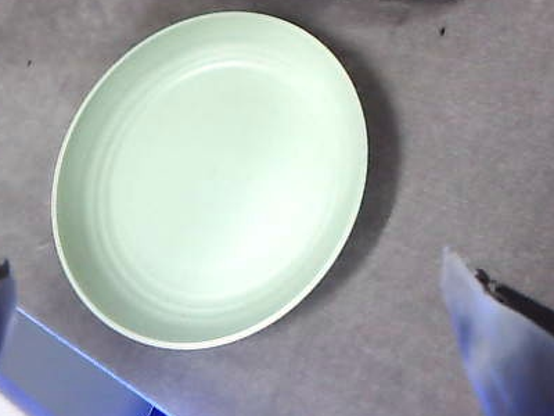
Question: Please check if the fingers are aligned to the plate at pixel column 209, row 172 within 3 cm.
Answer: no

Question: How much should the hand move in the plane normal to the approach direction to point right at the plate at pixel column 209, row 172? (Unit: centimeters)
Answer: left by 1.5 cm, down by 7.1 cm

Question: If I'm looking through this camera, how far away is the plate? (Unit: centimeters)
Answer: about 37.0 cm

